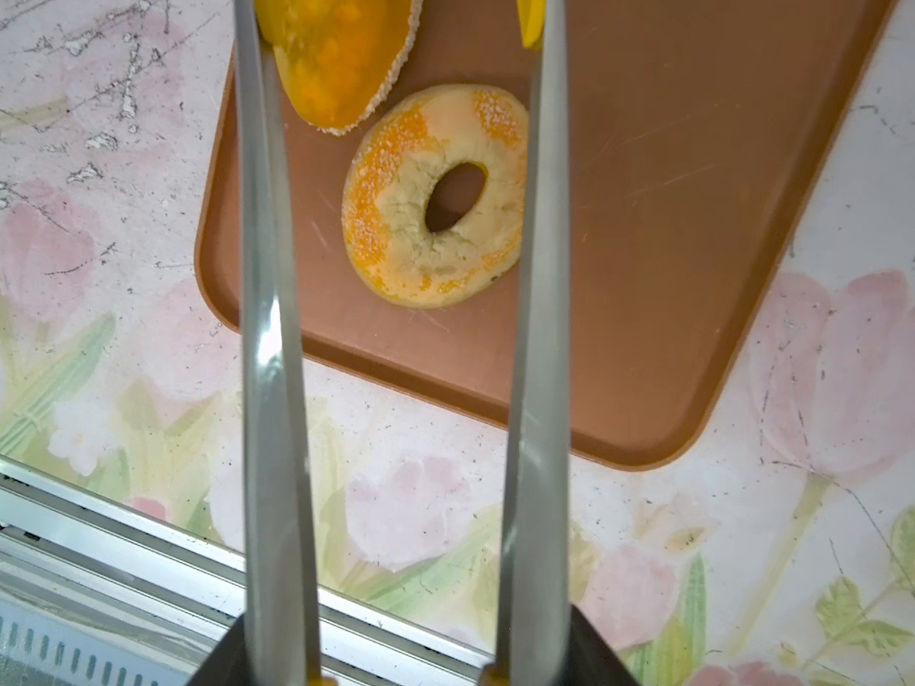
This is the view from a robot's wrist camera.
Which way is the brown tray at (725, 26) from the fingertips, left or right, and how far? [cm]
right by 14.1 centimetres
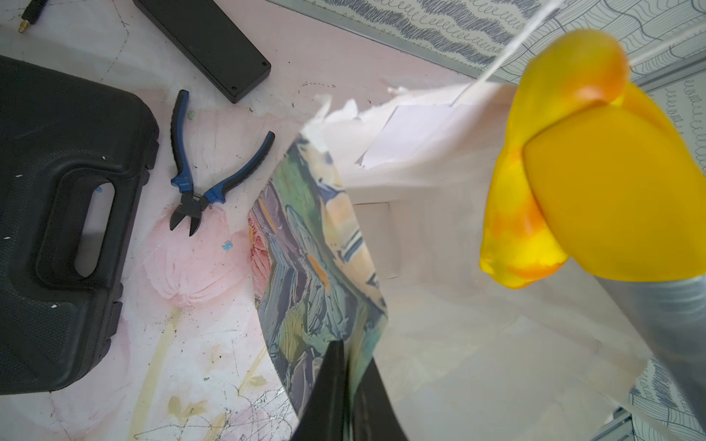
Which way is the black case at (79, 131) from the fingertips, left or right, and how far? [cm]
left by 21.8 centimetres
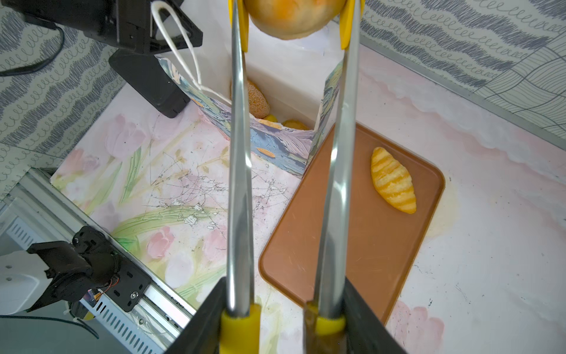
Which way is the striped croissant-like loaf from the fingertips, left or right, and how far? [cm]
right by 22.0 centimetres
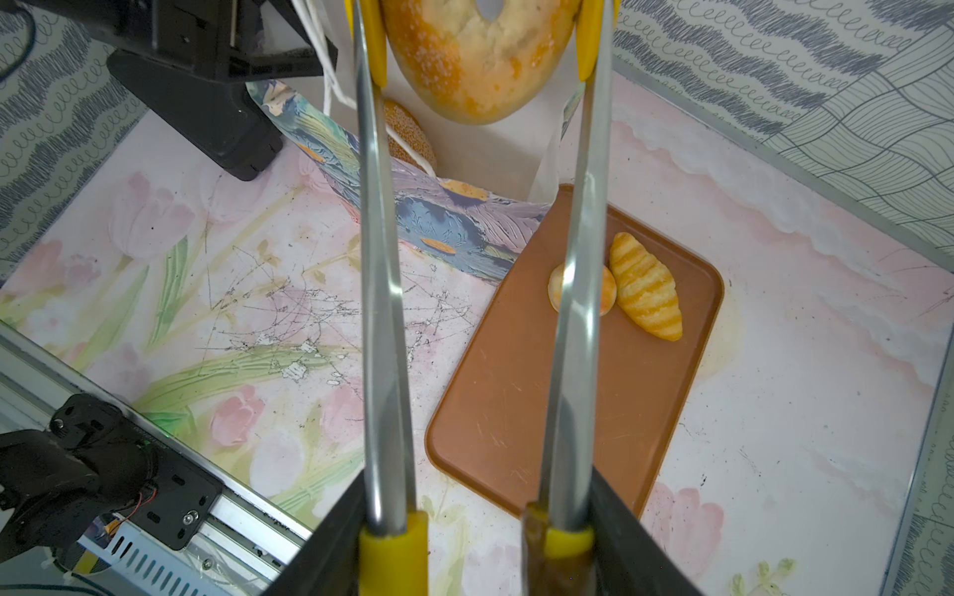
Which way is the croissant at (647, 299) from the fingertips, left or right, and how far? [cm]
right by 20.7 centimetres
